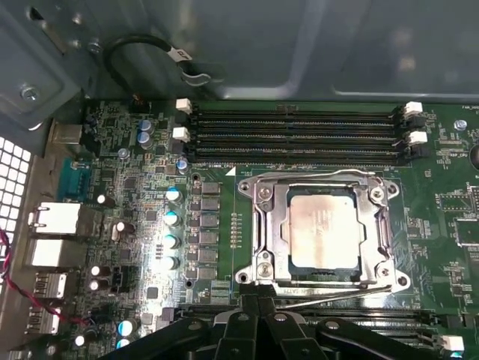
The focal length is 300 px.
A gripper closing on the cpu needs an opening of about 1.8 inches.
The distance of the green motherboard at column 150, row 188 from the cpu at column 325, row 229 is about 4.5 inches.
